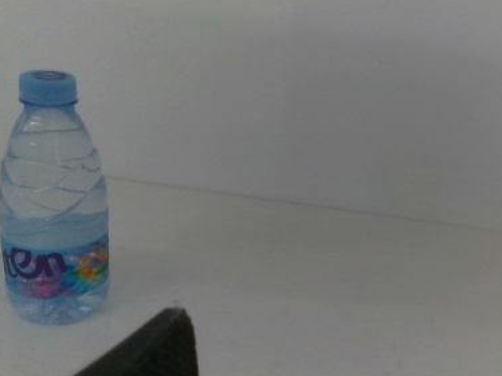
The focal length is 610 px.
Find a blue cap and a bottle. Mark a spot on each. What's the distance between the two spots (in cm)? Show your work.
Blue cap: pixel (47, 86), depth ≈ 36.5 cm
Bottle: pixel (53, 211), depth ≈ 38.1 cm
Gap in the image plane ≈ 7.5 cm
Depth gap = 38.1 − 36.5 = 1.6 cm
Total distance = √(gap in the image plane² + depth gap²) = √(7.5² + 1.6²) = 7.7 cm
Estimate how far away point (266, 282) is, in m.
0.507
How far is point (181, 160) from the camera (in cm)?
64.0
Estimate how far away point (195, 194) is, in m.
0.649
